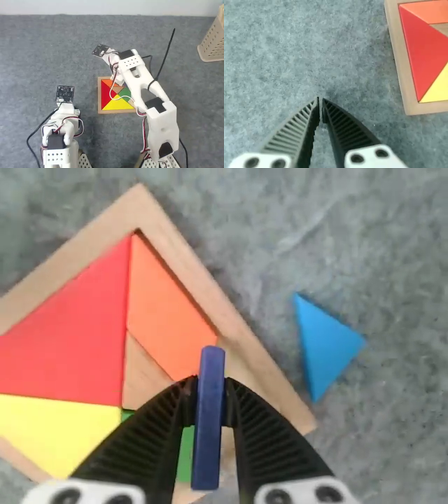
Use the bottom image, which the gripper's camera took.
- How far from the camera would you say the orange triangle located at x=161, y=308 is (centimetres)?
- 12.8 centimetres
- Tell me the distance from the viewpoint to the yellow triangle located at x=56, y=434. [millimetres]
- 139 millimetres
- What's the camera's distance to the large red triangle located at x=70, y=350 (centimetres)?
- 13.0 centimetres
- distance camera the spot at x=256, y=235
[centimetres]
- 12.4 centimetres
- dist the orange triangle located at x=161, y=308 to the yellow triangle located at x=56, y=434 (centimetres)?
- 7.3 centimetres
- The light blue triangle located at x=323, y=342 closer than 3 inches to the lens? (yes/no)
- No
